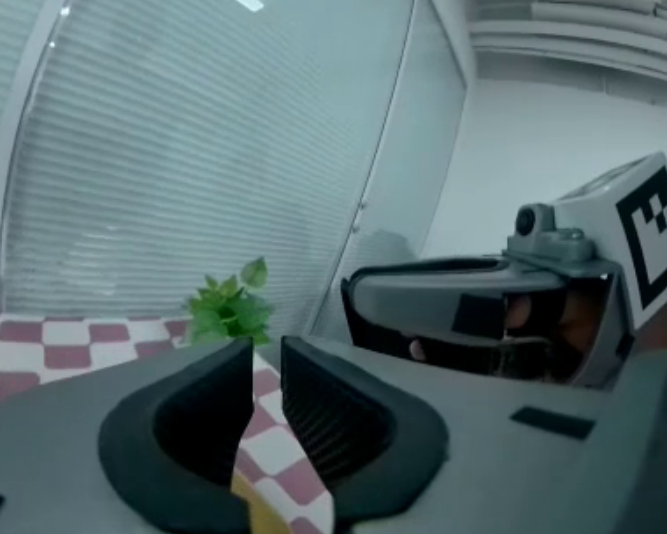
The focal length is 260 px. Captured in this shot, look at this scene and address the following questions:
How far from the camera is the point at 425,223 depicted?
1751 mm

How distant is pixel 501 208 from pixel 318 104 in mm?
1566

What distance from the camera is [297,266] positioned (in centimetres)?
91.4

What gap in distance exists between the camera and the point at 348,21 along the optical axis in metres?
0.640

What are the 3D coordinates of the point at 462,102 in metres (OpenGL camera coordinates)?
(1.002, 1.127, -1.671)

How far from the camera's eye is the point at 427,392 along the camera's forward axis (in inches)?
2.90

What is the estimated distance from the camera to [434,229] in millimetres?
1882

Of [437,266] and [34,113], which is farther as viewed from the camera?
[34,113]

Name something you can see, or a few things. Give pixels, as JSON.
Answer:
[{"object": "container", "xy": [265, 533]}]

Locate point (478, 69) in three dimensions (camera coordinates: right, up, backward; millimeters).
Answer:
(1243, 1459, -1682)

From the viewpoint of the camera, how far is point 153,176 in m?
0.436

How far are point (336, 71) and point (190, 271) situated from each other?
73.8cm

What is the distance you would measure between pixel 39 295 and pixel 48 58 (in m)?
0.464

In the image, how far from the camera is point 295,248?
869 mm

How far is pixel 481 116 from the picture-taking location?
1.710 meters

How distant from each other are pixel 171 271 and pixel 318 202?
51.3 cm

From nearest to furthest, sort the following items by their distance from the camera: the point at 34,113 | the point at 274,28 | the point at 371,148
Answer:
1. the point at 34,113
2. the point at 274,28
3. the point at 371,148

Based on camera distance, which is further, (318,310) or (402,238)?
(402,238)
